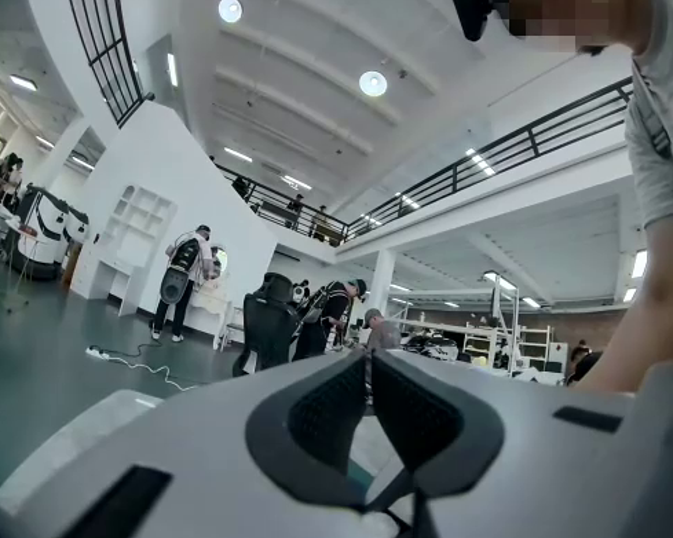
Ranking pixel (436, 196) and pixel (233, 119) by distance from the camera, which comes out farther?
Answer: The more distant is pixel (233, 119).
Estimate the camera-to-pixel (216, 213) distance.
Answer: 3.37 m, roughly.
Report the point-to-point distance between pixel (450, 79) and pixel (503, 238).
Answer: Around 3.78 m, point to point.
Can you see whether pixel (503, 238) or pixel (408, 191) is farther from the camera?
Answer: Farther: pixel (408, 191)
